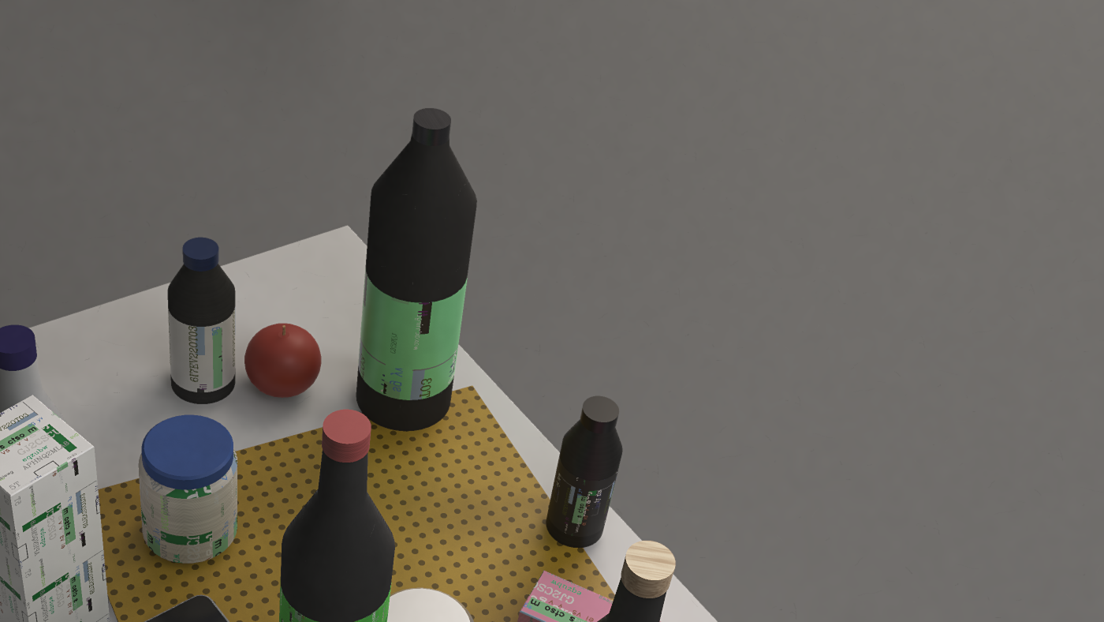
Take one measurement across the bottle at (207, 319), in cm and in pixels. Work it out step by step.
Real size ≈ 5.6 cm
Edge pixels: (169, 321), (235, 319)
Size in pixels = √((235 − 169)² + (321 − 319)²) = 66 px
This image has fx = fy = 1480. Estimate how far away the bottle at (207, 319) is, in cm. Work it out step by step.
Distance = focal length × real size ÷ size in pixels = 1480 × 5.6 ÷ 66 = 125.6 cm
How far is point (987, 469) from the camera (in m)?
2.588
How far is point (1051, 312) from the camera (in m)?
2.955
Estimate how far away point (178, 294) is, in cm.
127.0
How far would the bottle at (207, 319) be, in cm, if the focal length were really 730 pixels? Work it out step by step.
Distance = focal length × real size ÷ size in pixels = 730 × 5.6 ÷ 66 = 61.9 cm
